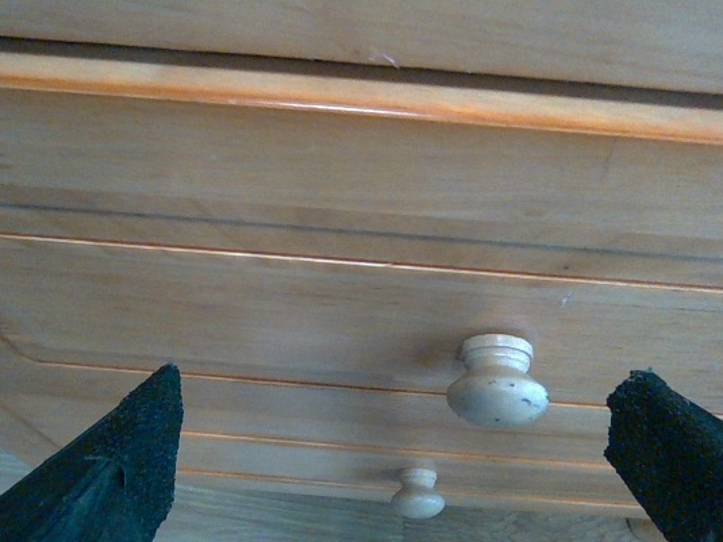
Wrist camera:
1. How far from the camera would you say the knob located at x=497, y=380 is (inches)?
It's 5 inches away.
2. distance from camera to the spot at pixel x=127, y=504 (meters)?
About 0.08 meters.
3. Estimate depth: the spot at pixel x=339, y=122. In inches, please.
I'd estimate 3 inches.
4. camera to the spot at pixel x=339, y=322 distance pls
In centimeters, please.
I'd estimate 13 centimeters.
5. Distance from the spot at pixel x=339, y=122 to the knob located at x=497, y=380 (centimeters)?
Just about 7 centimeters.
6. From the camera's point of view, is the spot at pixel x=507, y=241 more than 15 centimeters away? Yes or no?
no
